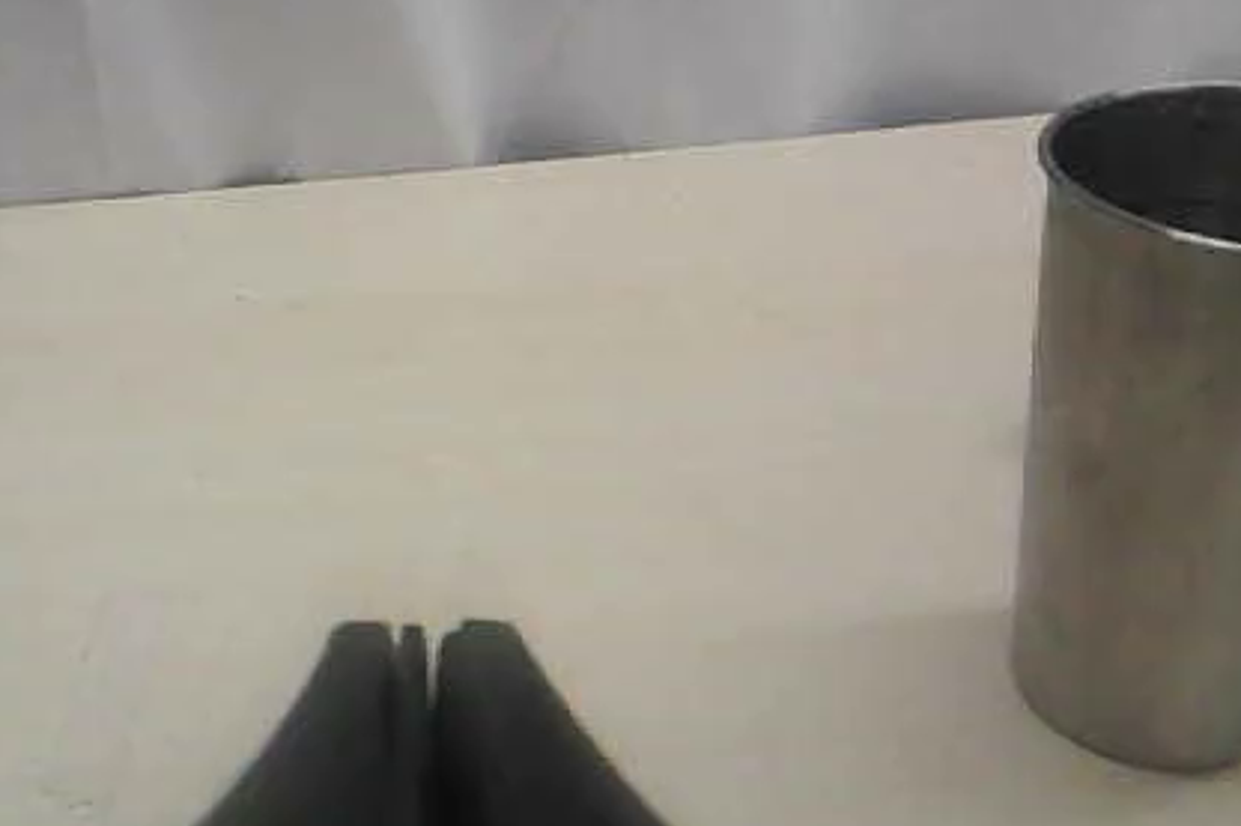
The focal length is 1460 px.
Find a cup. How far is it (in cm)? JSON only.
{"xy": [1212, 421], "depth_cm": 29.7}
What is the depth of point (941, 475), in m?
0.459
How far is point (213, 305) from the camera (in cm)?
59.1
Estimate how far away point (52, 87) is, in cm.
65.9
